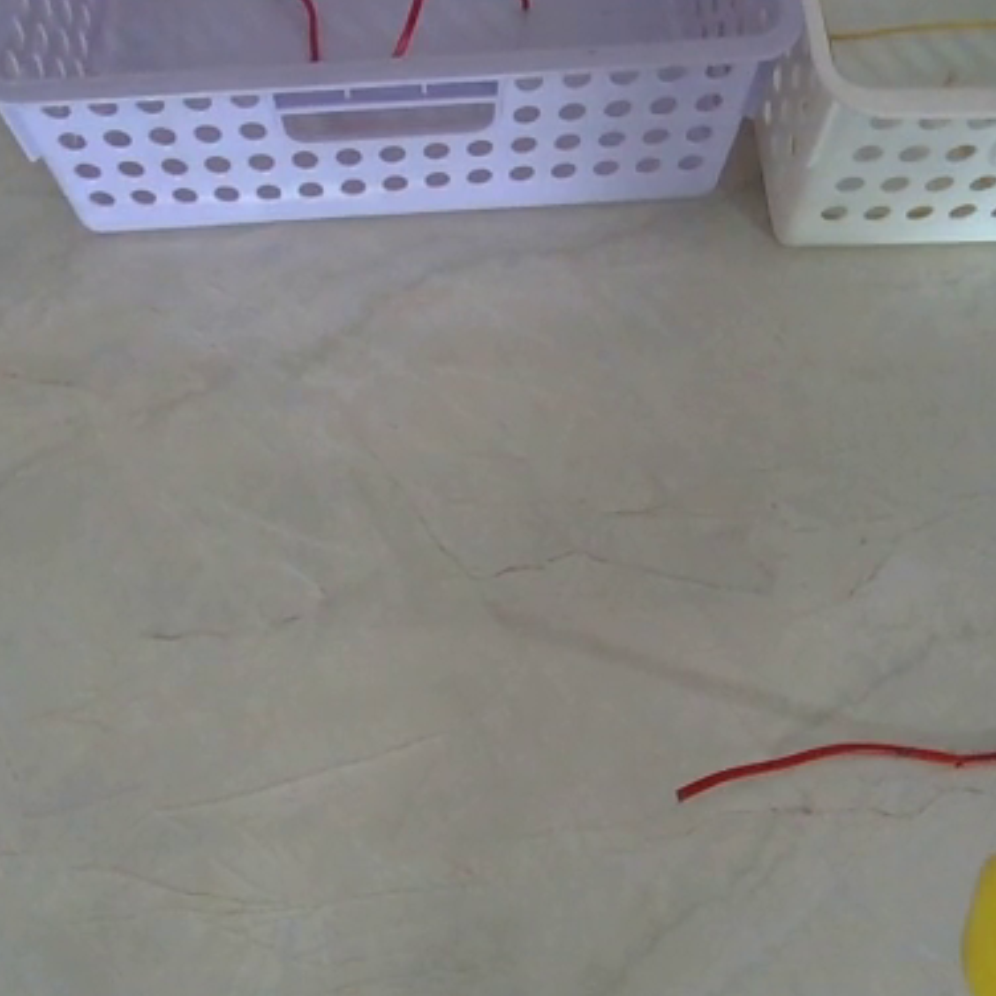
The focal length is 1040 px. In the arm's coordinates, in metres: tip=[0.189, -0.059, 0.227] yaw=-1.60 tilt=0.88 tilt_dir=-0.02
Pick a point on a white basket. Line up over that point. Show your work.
White basket: at (531, 112)
Going straight down, the gripper lands at: (446, 965)
Gap right in the picture ≈ 0.030 m
Gap up in the picture ≈ 0.249 m
Picture right, in the arm's axes = (cos(yaw), sin(yaw)) = (cos(-1.60), sin(-1.60)) = (-0.029, -1.000)
Picture up, in the arm's axes = (-sin(yaw), cos(yaw)) = (1.000, -0.029)
Move = gap right * picture right + gap up * picture up = 0.030 * (-0.029, -1.000) + 0.249 * (1.000, -0.029) = (0.248, -0.037) m
Target = tip + move = (0.189, -0.059) + (0.248, -0.037) = (0.437, -0.096) m
Distance to move = sqrt(0.248^2 + (-0.037)^2) = 0.251 m
Lined up before the move (within 0.02 m)? 0.251 >= 0.02, so no
